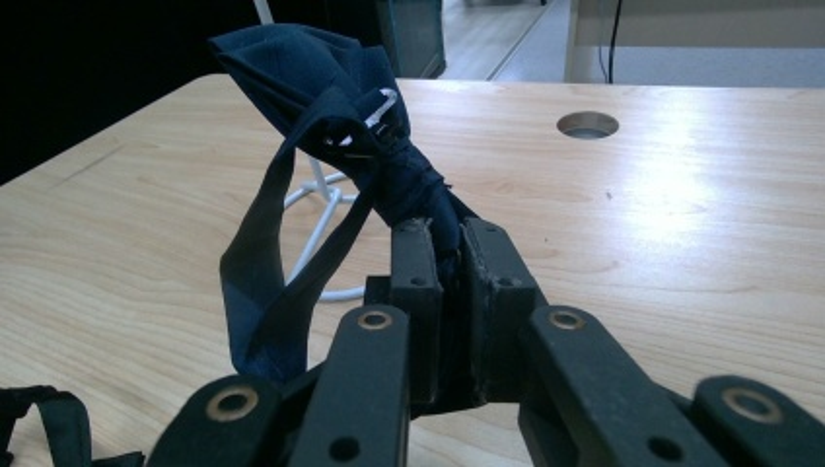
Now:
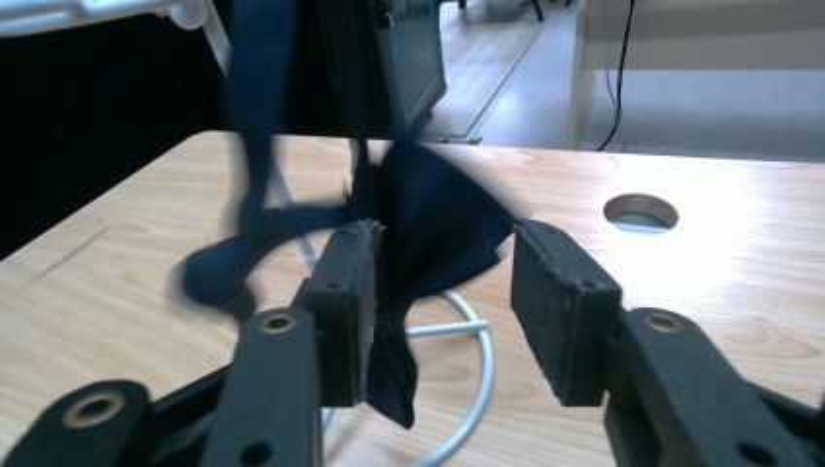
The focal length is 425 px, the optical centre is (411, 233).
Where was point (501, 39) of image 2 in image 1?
[502, 21]
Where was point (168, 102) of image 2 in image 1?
[173, 64]
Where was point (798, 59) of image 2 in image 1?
[783, 37]
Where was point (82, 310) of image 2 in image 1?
[103, 202]
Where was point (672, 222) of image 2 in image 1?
[612, 132]
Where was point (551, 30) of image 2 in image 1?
[553, 13]
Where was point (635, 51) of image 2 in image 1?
[625, 28]
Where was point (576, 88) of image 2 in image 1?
[570, 64]
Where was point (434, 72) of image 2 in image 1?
[435, 53]
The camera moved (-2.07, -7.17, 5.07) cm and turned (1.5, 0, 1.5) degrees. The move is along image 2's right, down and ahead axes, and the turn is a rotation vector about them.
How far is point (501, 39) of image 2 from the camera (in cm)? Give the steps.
Match in image 1: (502, 21)
Lens distortion: small
With the camera's turn undone = (502, 21) rotated by (-1.5, 0, -1.5) degrees = (495, 32)
Disparity in y = 32 - 39 = -7 px, too small to triangulate
Estimated depth ≈ 272.9 cm
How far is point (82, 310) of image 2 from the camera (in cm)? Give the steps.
Match in image 1: (103, 202)
Lens distortion: small
With the camera's turn undone = (103, 202) rotated by (-1.5, 0, -1.5) degrees = (103, 221)
Disparity in y = 221 - 310 = -89 px
Pixels from centre = 221 - 233 = -12 px
Depth = (focal length * move down - pixels from centre * move ahead) / disparity = (425 * (-7.17) - (-12) * 5.07) / (-89) = (-3047.25 - (-60.84)) / (-89) = -2986.41 / (-89) = 33.6 cm
